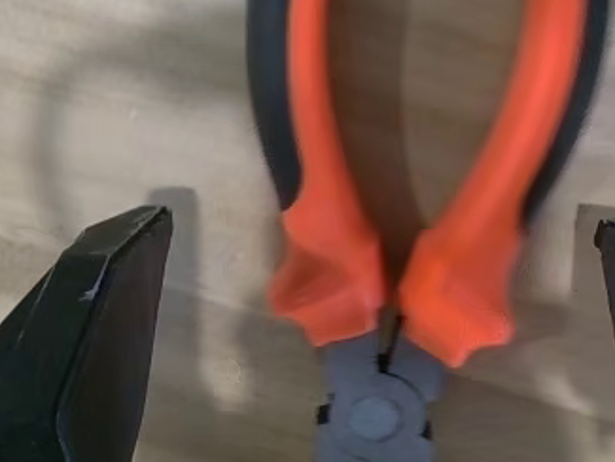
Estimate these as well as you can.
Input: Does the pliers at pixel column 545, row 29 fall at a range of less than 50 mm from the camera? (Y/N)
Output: N.
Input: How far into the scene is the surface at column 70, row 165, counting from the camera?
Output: Approx. 14 cm.
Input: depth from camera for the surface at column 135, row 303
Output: Approx. 11 cm.
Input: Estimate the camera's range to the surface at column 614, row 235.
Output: Approx. 12 cm.
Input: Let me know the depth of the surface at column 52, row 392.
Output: Approx. 8 cm.
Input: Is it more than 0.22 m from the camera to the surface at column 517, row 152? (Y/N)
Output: N.
